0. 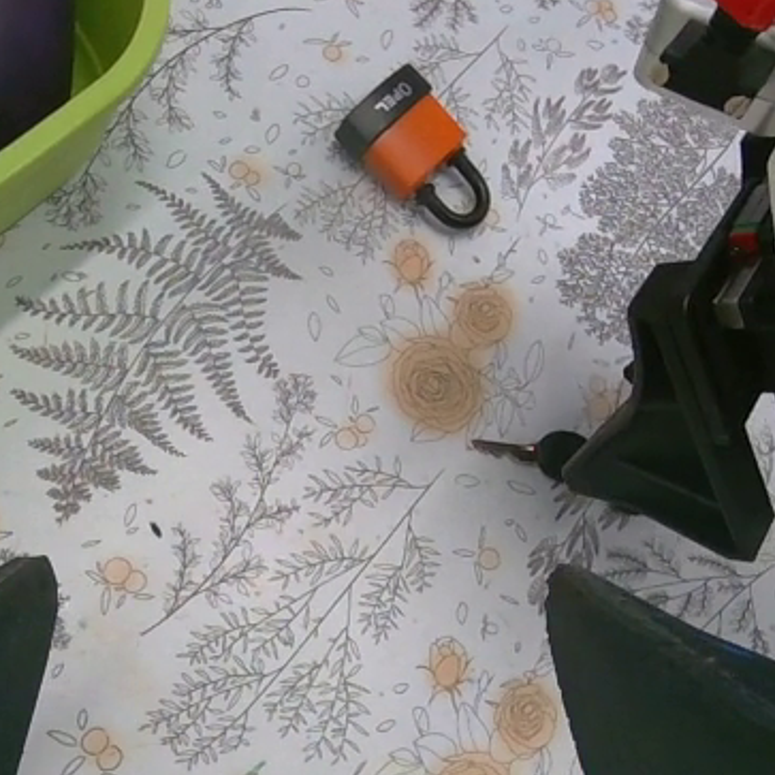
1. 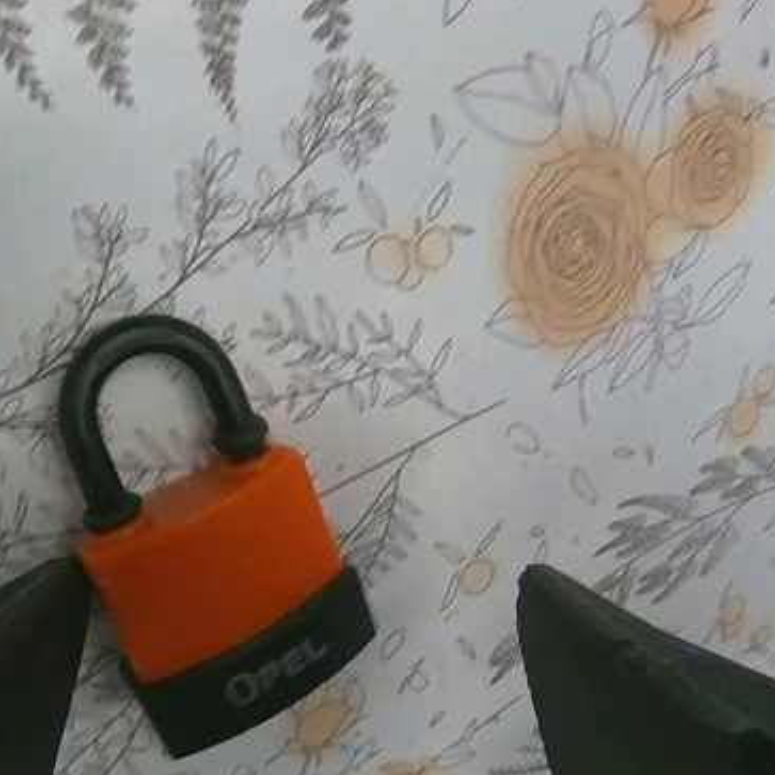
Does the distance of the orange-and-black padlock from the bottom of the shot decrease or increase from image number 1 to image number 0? increase
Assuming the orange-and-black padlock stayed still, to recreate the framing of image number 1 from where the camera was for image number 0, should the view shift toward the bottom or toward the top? toward the top
